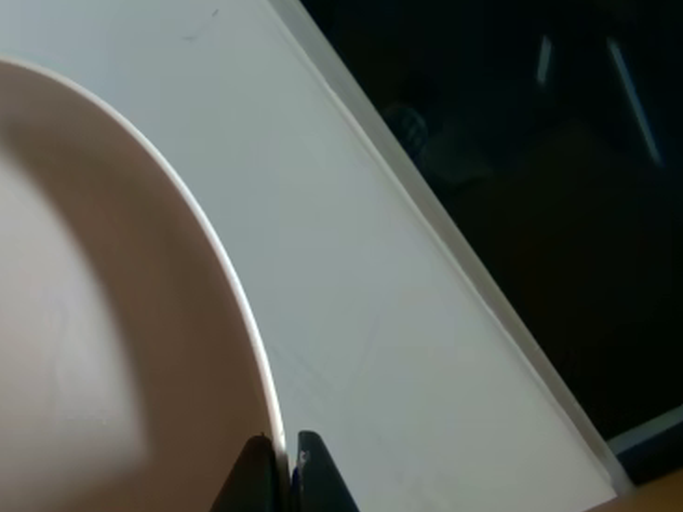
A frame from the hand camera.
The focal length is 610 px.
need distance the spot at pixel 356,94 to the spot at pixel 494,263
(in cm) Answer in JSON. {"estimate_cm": 29.2}
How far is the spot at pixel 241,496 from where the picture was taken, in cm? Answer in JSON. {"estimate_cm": 7.1}
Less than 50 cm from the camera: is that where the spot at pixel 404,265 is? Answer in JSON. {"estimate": false}
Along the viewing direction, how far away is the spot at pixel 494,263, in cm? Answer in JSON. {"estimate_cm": 74.2}
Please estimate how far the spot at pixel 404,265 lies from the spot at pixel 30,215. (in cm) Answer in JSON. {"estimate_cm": 54.3}
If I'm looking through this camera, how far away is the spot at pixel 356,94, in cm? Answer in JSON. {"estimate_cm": 56.1}
